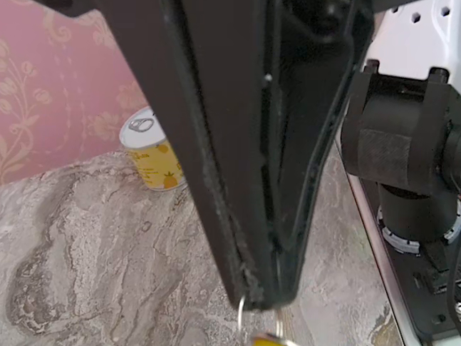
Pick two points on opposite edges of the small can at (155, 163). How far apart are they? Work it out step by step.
True span ≈ 9.0 cm
Edges: (131, 116), (169, 189)
Span in the image = √((169 − 131)² + (189 − 116)²) = 82 px
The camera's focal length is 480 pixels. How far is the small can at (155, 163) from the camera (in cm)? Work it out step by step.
Depth = focal length × true span / span in the image = 480 × 9.0 / 82 = 52.7 cm
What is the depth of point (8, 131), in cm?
68.6
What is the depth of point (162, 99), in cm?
10.2
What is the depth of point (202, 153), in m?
0.101
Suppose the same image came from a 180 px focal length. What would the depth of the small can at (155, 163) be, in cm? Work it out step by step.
Depth = focal length × true span / span in the image = 180 × 9.0 / 82 = 19.8 cm
